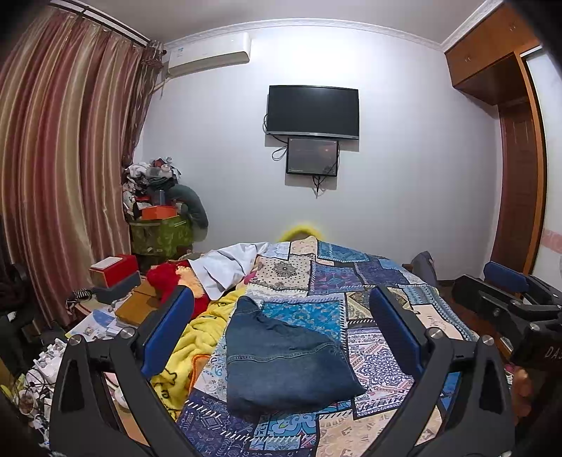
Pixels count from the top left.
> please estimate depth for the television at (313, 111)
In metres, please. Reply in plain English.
1.6 m from the camera.
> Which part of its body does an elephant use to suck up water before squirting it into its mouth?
An elephant uses its trunk.
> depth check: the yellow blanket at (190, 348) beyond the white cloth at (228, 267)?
nope
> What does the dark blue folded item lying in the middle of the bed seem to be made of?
It seems to be made of denim or a similar heavy fabric.
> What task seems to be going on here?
Folding or handling clothes
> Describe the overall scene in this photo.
This is a cluttered bedroom with pale walls, a tall curtain on the left and wooden cabinetry on the right. Screens and an air conditioner are mounted on the walls, and boxes and piles of fabric crowd the left side. Black gripper jaws reach in from the bottom of the view.
